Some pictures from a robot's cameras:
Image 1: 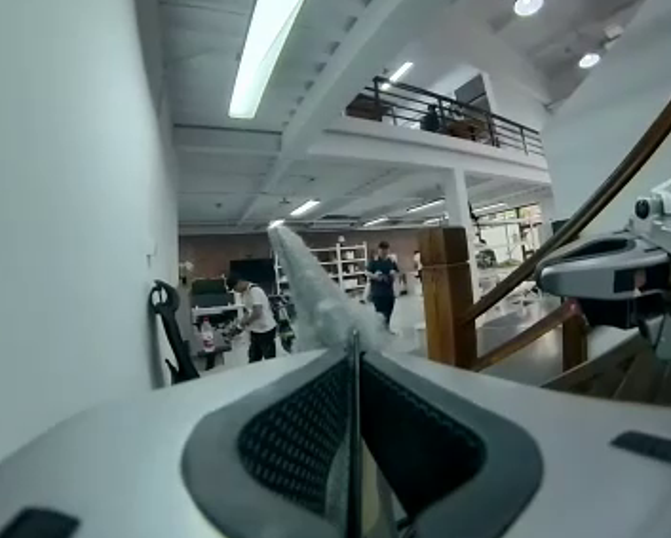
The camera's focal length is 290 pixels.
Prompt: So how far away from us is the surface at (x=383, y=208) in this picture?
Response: 5.47 metres

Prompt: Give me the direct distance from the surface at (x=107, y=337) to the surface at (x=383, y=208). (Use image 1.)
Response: 5.15 metres

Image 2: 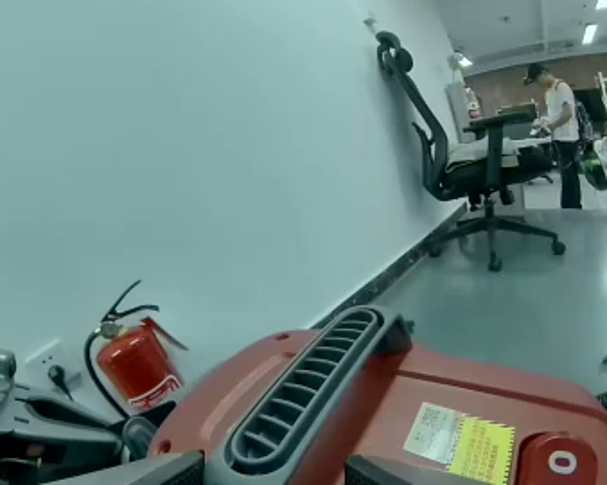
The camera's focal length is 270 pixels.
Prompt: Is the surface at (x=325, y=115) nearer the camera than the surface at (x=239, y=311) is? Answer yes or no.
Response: no

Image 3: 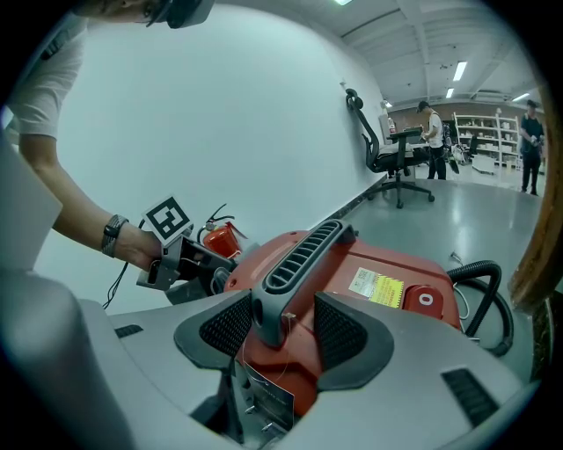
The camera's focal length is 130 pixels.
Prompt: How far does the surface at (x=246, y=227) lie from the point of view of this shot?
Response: 0.68 metres

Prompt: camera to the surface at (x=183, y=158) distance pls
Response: 0.45 metres

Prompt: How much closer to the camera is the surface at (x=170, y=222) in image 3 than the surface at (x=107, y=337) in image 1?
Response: 0.63 metres

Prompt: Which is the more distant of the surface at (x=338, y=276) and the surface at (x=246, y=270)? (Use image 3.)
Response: the surface at (x=246, y=270)

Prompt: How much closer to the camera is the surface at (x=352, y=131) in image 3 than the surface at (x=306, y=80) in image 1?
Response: 0.85 metres

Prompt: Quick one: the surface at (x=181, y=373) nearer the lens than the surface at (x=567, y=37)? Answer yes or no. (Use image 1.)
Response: yes

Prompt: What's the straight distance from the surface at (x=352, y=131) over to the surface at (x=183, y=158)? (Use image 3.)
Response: 1.45 metres

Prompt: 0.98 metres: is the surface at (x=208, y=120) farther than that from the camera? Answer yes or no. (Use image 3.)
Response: no

